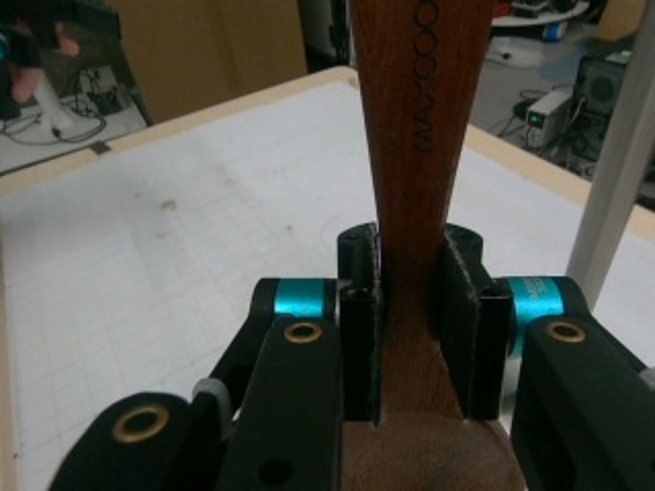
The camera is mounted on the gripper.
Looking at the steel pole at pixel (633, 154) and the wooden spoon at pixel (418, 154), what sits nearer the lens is the wooden spoon.
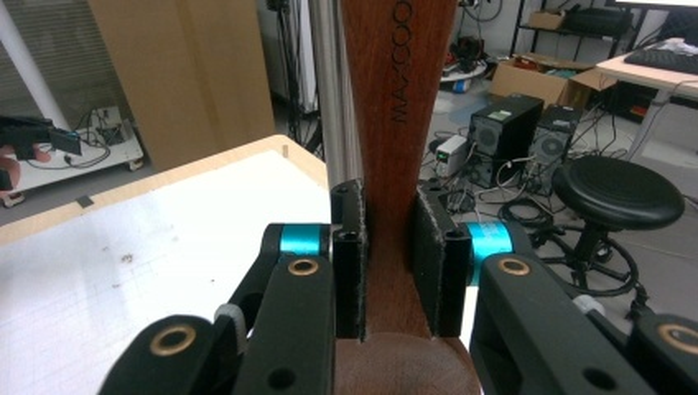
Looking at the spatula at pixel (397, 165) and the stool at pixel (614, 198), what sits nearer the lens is the spatula.
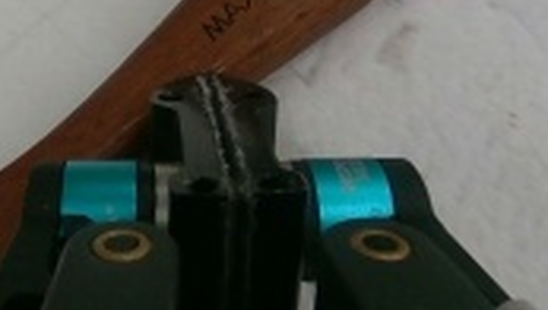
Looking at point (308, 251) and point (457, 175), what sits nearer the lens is point (308, 251).
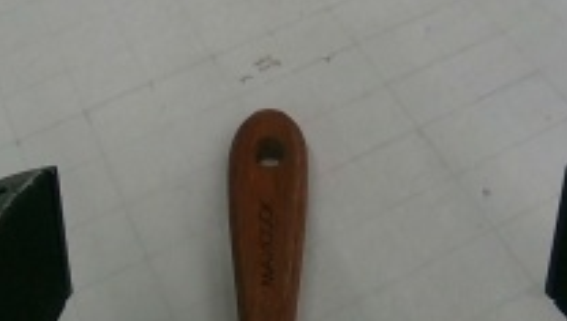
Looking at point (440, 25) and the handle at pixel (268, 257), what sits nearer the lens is the handle at pixel (268, 257).
